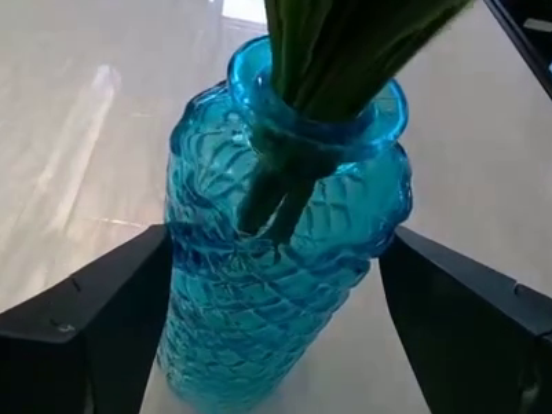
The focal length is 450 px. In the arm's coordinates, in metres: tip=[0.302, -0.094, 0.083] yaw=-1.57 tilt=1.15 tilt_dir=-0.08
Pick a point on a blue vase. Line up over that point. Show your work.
Blue vase: pixel (260, 289)
Where the gripper would land: (276, 250)
Offset right in the picture ~ -0.005 m
Offset up in the picture ~ -0.013 m
Picture right, in the arm's axes = (cos(yaw), sin(yaw)) = (cos(-1.57), sin(-1.57)) = (0.001, -1.000)
Picture up, in the arm's axes = (-sin(yaw), cos(yaw)) = (1.000, 0.001)
Move = offset right * picture right + offset up * picture up = -0.005 * (0.001, -1.000) + (-0.013) * (1.000, 0.001) = (-0.013, 0.005) m
Target = tip + move = (0.302, -0.094) + (-0.013, 0.005) = (0.289, -0.089) m
Distance to move = sqrt((-0.013)**2 + 0.005**2) = 0.014 m
Lined up to begin with (within 0.02 m)? 0.014 < 0.02, so yes
